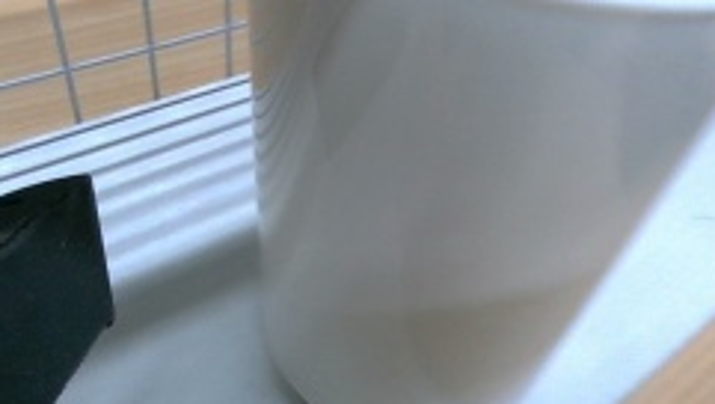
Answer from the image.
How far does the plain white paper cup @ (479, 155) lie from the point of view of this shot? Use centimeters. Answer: Estimated at 7.3 cm.
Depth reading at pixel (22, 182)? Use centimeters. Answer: Approximately 17.3 cm.
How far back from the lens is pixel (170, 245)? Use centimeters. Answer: 16.2 cm from the camera.
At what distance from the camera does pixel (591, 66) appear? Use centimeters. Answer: Roughly 6.3 cm.
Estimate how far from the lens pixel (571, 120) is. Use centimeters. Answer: 6.8 cm.
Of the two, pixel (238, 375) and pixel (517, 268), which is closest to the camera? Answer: It's pixel (517, 268).
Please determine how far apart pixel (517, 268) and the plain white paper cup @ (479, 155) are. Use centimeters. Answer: I'd say 2.2 cm.
